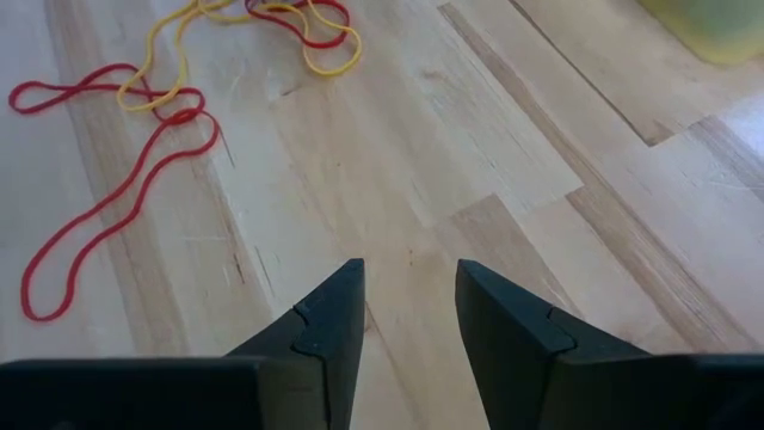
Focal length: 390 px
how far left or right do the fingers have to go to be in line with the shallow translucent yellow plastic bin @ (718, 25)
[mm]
Should be 196 mm to the right.

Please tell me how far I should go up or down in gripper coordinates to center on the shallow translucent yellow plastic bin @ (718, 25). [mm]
It's 80 mm up in the gripper's frame.

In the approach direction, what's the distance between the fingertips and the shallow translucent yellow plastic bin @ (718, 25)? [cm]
Close to 16.8 cm.

